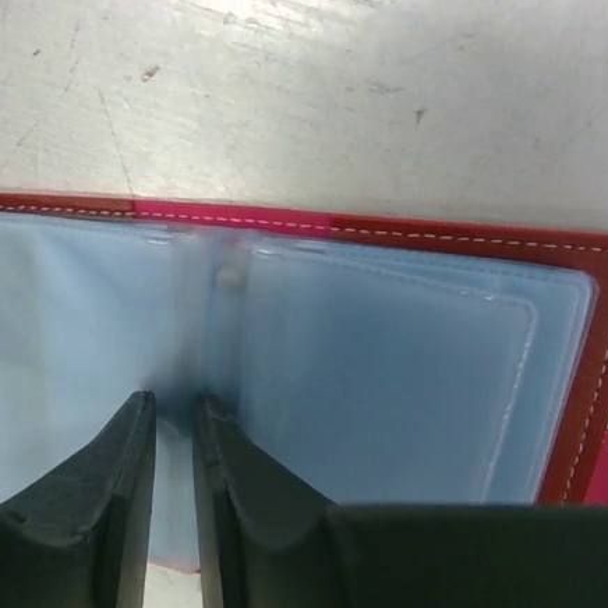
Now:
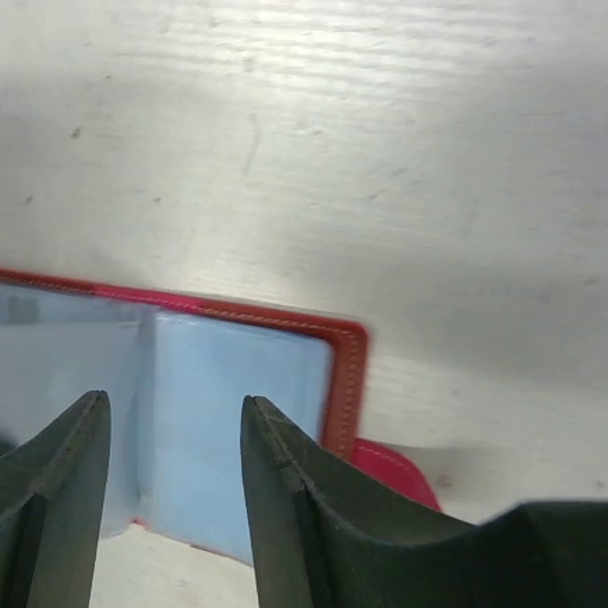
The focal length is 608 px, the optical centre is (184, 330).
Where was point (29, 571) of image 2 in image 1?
on the gripper
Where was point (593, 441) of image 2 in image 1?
out of view
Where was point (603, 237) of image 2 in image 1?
out of view
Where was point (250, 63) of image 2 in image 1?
out of view
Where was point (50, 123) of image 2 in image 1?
out of view
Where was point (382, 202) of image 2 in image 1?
out of view
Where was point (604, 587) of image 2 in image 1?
on the gripper
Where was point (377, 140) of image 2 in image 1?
out of view
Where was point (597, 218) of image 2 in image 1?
out of view
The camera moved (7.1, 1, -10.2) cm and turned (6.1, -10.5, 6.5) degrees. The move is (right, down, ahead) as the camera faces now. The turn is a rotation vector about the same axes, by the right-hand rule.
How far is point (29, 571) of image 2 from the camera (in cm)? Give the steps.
Same point in image 1: it moves with the camera, so can't triangulate
Depth ≈ 7.0 cm
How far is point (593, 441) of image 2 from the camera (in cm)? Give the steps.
Same point in image 1: out of view, so can't triangulate
Depth ≈ 17.9 cm
